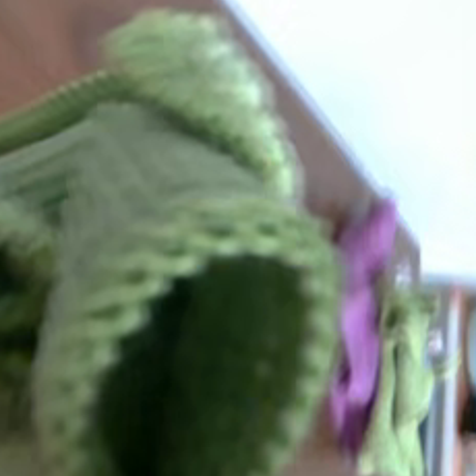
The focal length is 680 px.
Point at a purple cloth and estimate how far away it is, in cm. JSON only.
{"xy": [367, 236], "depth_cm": 66.0}
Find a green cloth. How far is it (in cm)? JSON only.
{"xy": [13, 309], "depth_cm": 7.6}
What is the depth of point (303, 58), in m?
0.573
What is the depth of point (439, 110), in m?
0.637
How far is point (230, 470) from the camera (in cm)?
6.6
